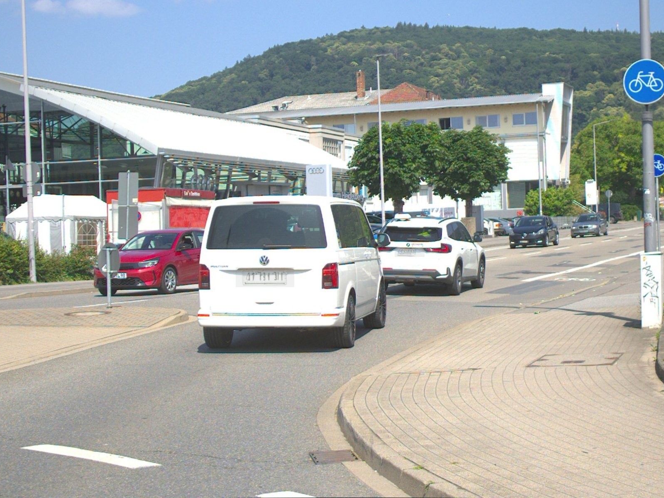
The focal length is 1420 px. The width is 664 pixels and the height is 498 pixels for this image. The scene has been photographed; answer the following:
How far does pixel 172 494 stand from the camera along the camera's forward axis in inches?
336

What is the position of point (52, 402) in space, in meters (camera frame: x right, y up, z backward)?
(-2.68, -1.47, -13.69)

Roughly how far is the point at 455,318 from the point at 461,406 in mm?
11594

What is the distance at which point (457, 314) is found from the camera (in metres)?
24.2

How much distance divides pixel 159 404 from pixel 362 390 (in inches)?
81.7

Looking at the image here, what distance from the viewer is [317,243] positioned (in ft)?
56.4

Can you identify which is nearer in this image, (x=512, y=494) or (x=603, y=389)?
(x=512, y=494)

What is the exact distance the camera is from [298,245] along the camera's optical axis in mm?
17101

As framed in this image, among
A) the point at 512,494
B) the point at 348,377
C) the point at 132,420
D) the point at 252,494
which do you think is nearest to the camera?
the point at 512,494

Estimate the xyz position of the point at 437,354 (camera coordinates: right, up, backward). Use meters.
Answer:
(1.29, -1.28, -17.35)

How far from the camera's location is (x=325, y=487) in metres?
8.77

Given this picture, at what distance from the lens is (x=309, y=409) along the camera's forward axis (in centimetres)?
1268

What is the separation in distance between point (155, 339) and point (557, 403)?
9.54 m

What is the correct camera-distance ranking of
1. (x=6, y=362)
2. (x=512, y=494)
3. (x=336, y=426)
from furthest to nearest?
(x=6, y=362) → (x=336, y=426) → (x=512, y=494)

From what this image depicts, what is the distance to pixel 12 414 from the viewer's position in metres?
12.9

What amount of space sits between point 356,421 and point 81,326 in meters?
11.5

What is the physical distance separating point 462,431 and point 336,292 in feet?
22.9

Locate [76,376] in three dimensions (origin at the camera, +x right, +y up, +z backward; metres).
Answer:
(-2.88, -1.43, -16.11)

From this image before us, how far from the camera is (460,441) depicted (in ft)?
31.8

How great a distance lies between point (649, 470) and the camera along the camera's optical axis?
8296 millimetres

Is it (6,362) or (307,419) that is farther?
(6,362)

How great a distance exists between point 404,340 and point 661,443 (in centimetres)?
1032
